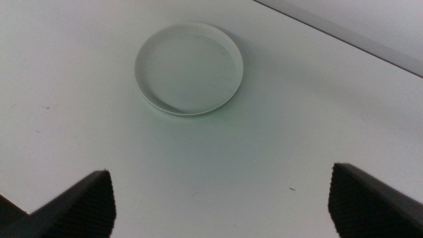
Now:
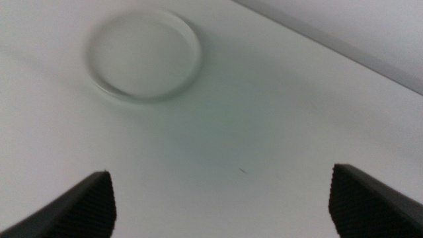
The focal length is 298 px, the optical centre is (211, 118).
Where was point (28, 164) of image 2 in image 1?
hidden
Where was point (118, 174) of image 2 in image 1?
[177, 199]
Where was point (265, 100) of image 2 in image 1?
[319, 128]
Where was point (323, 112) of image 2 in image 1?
[382, 140]
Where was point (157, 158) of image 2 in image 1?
[213, 185]
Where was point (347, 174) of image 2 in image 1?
on the gripper
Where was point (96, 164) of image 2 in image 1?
[157, 189]
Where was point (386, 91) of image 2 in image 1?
out of view
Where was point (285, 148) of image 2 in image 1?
hidden
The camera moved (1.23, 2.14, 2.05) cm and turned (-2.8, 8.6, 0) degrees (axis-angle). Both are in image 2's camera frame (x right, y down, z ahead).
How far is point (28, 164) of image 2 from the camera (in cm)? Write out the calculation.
Match in image 1: hidden, so can't triangulate
Depth by eye ≈ 39.6 cm
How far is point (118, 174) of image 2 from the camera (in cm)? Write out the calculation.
Match in image 1: (177, 199)
Lens distortion: small
Without the rotation = (177, 199) rotated by (2.8, -8.6, 0) degrees = (131, 186)
Parallax in x = 131 - 118 = 13 px
Pixels from centre = 131 - 211 = -80 px
Depth = (focal length * move right - pixels from centre * move ahead) / parallax = (298 * 1.23 - (-80) * 2.05) / 13 = (366.54 - (-164)) / 13 = 530.54 / 13 = 40.8 cm
